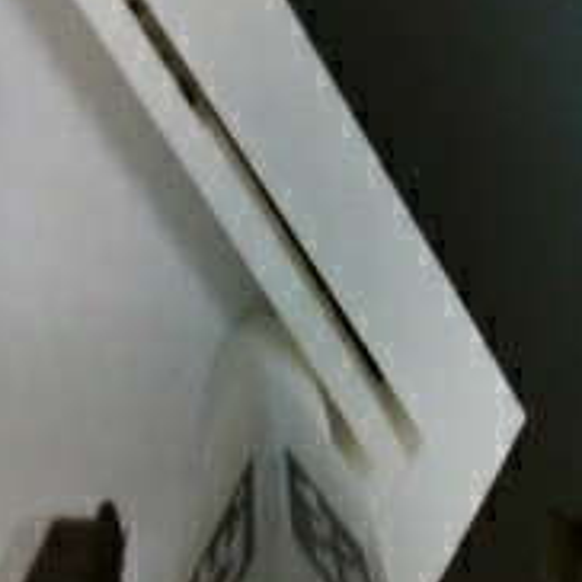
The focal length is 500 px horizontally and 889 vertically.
What's the camera's distance to pixel [375, 267]? Answer in a sentence. Answer: I'd say 11.7 centimeters.
What's the camera's distance to pixel [302, 187]? Answer in a sentence. Answer: I'd say 11.2 centimeters.
What's the camera's distance to pixel [407, 190]? Answer in a sentence. Answer: I'd say 14.4 centimeters.
